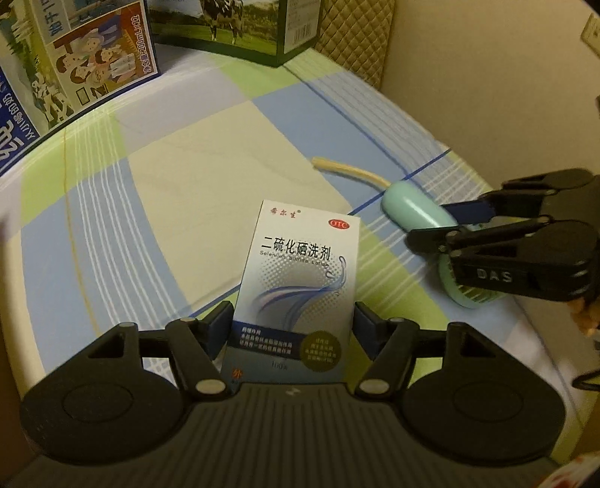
Query: depth of the white-and-blue medicine box at <300, 289>
Options: 13 centimeters | 27 centimeters | 56 centimeters
Result: 13 centimeters
Query: Tell me the distance from the viewpoint to the surface at <437, 213>.
Options: 20 centimeters | 10 centimeters
Result: 20 centimeters
Query: What's the z-distance of the surface at <197, 68> from the camera?
Options: 55 centimeters | 98 centimeters | 31 centimeters | 17 centimeters
Result: 31 centimeters
Query: Please report the distance between the lens and the surface at <153, 203>.
Options: 60 centimeters | 21 centimeters | 13 centimeters | 36 centimeters
Result: 21 centimeters
Query: Order the surface at <290, 287> and the surface at <268, 127> by distance to the camera: which is closest?
Options: the surface at <268, 127> | the surface at <290, 287>
Result: the surface at <290, 287>
